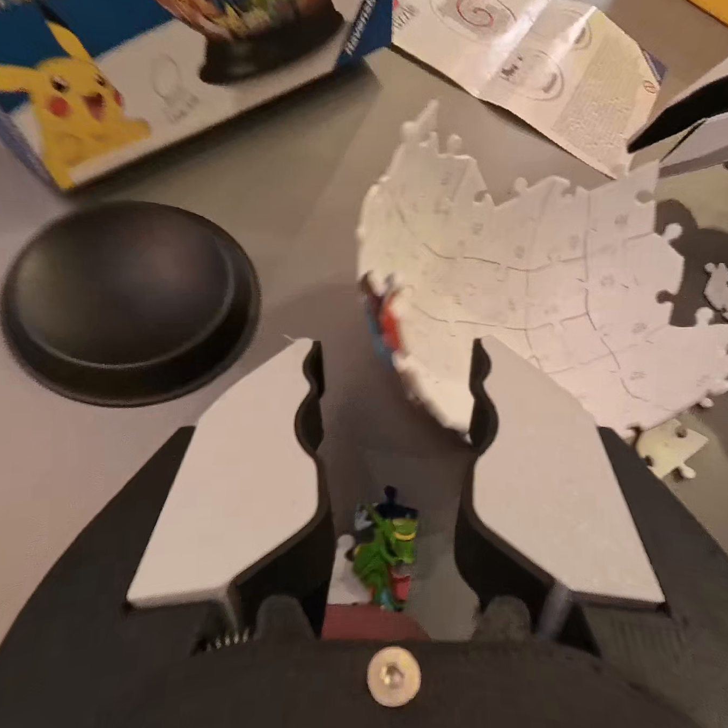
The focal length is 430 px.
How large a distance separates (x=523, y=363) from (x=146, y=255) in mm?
147

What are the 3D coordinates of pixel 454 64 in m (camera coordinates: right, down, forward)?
(0.059, -0.187, 0.273)

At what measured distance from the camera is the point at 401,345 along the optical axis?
12.7 centimetres

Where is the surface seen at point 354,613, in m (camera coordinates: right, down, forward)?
(-0.002, 0.084, 0.144)

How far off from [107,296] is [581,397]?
0.183 m

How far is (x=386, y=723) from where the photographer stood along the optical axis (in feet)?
0.145

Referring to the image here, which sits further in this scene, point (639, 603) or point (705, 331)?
point (705, 331)

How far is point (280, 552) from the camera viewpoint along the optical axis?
0.218 ft

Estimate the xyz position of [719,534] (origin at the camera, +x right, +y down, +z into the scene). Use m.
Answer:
(0.159, 0.076, 0.178)

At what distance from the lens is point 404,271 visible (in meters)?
0.162

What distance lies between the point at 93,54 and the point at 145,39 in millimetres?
20

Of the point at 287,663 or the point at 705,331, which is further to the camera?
the point at 705,331

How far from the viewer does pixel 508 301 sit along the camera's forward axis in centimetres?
18.1

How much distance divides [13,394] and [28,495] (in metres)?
0.037

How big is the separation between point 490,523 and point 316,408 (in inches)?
2.02

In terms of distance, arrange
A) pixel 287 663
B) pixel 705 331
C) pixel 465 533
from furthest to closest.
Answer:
pixel 705 331
pixel 465 533
pixel 287 663

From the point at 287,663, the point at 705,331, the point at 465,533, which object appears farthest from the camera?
the point at 705,331

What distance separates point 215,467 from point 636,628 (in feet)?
0.235

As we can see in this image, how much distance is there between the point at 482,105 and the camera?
0.869ft

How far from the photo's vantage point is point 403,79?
26.1cm

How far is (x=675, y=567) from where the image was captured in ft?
0.196

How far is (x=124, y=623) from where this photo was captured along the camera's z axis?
0.059 meters
